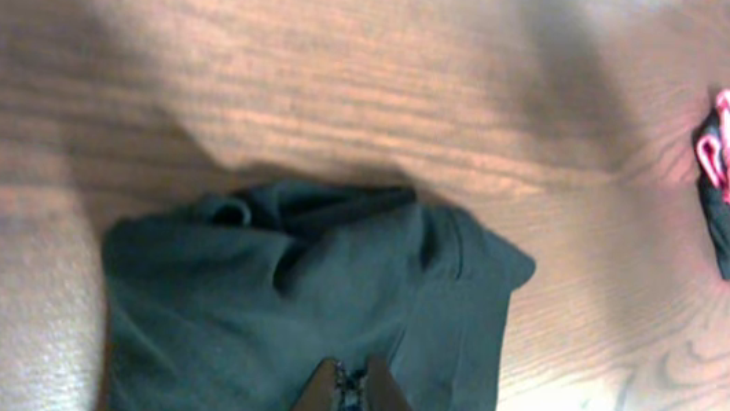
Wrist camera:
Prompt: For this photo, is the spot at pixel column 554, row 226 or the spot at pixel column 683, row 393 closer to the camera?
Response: The spot at pixel column 554, row 226

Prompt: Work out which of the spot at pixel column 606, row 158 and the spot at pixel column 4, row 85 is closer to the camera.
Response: The spot at pixel column 4, row 85

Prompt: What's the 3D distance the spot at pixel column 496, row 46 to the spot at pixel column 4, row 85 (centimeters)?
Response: 33.0 cm

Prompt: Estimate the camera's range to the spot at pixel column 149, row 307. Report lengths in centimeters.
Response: 17.7 cm

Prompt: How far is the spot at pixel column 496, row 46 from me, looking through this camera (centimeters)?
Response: 37.1 cm

